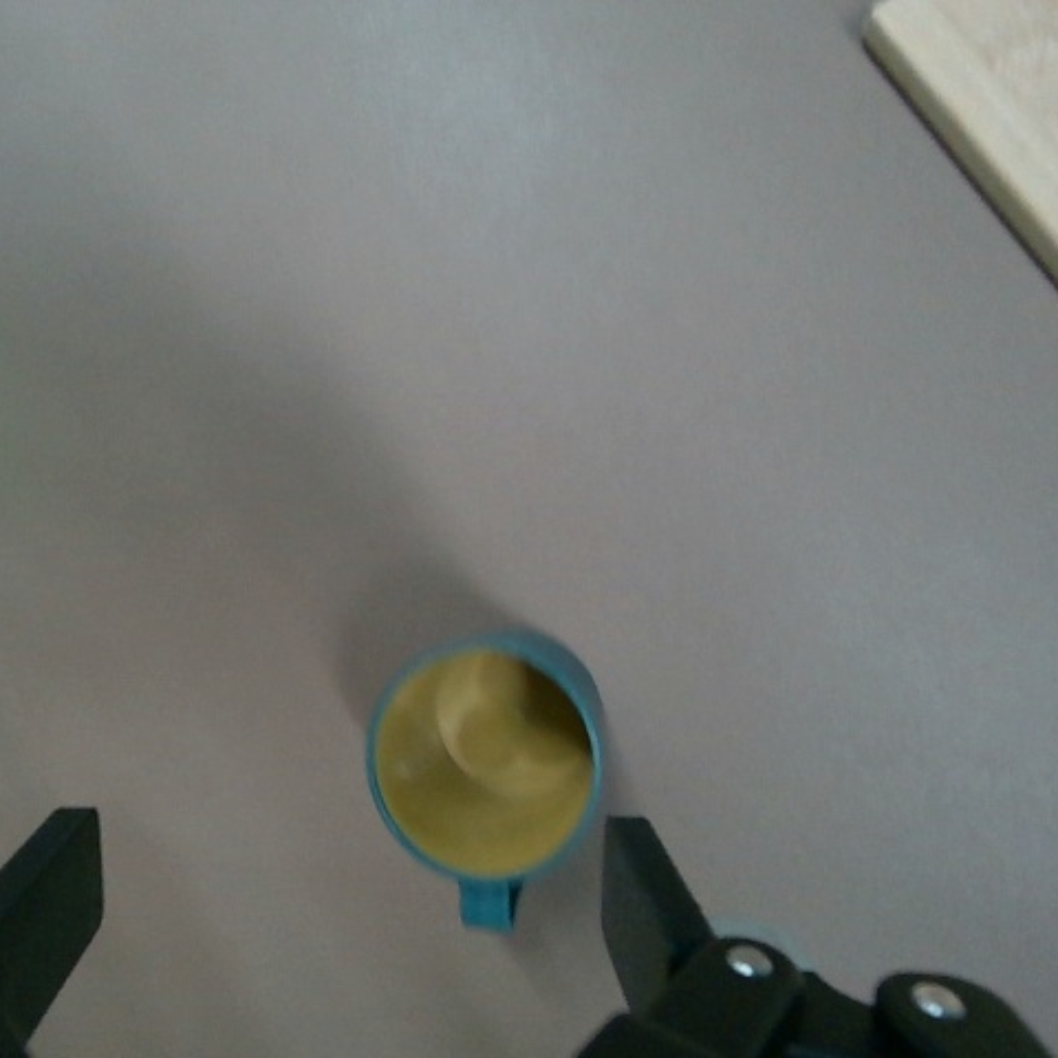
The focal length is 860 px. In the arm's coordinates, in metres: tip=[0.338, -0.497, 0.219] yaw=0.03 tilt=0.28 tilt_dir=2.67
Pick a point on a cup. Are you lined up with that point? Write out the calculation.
Cup: at (481, 739)
Where the gripper would land: (509, 698)
Offset right in the picture ≈ -0.014 m
Offset up in the picture ≈ -0.019 m
Picture right, in the arm's axes = (cos(yaw), sin(yaw)) = (cos(0.03), sin(0.03)) = (1.000, 0.030)
Picture up, in the arm's axes = (-sin(yaw), cos(yaw)) = (-0.030, 1.000)
Move = offset right · picture right + offset up · picture up = -0.014 · (1.000, 0.030) + (-0.019) · (-0.030, 1.000) = (-0.013, -0.019) m
Goal = tip + move = (0.338, -0.497) + (-0.013, -0.019) = (0.325, -0.516) m
Distance to move = √((-0.013)² + (-0.019)²) = 0.023 m
Lined up (within 0.02 m)? 0.023 ≥ 0.02, so no
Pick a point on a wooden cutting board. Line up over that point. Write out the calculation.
Wooden cutting board: at (1006, 76)
Where the gripper would land: (509, 698)
Offset right in the picture ≈ 0.199 m
Offset up in the picture ≈ 0.244 m
Picture right, in the arm's axes = (cos(yaw), sin(yaw)) = (cos(0.03), sin(0.03)) = (1.000, 0.030)
Picture up, in the arm's axes = (-sin(yaw), cos(yaw)) = (-0.030, 1.000)
Move = offset right · picture right + offset up · picture up = 0.199 · (1.000, 0.030) + 0.244 · (-0.030, 1.000) = (0.192, 0.250) m
Goal = tip + move = (0.338, -0.497) + (0.192, 0.250) = (0.530, -0.247) m
Distance to move = √(0.192² + 0.250²) = 0.315 m
Already lined up (within 0.02 m)? 0.315 ≥ 0.02, so no
